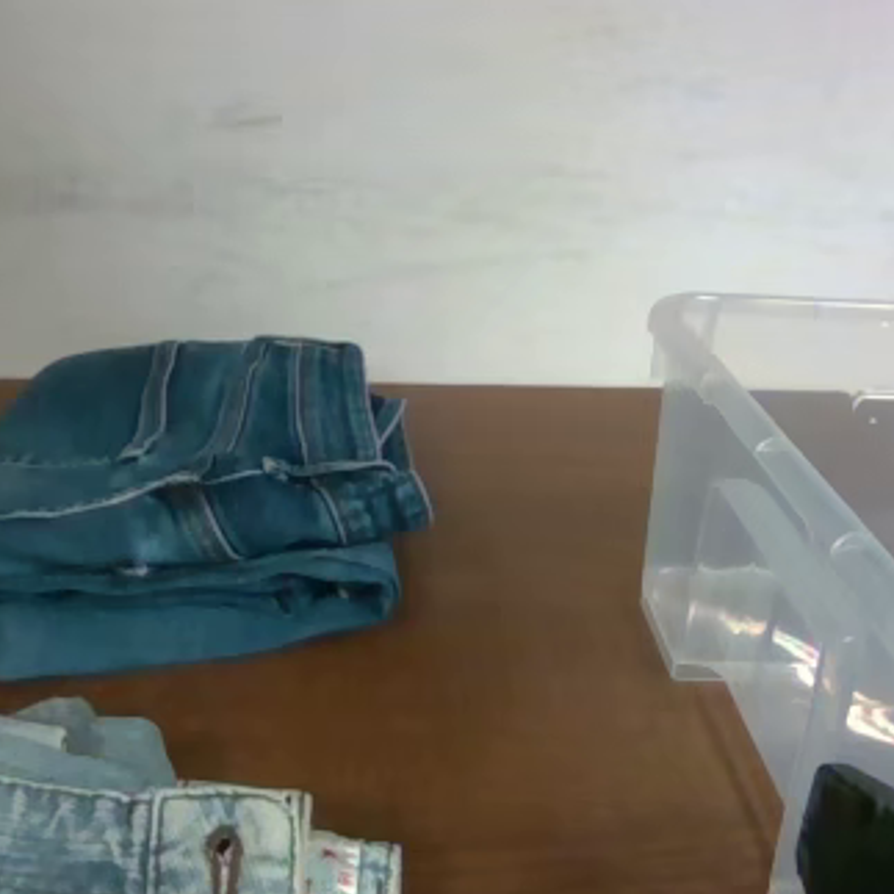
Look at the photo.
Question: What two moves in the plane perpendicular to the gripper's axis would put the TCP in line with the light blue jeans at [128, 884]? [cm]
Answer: left 6.3, down 11.9

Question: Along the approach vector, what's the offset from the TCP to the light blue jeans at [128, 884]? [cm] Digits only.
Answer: 9.3

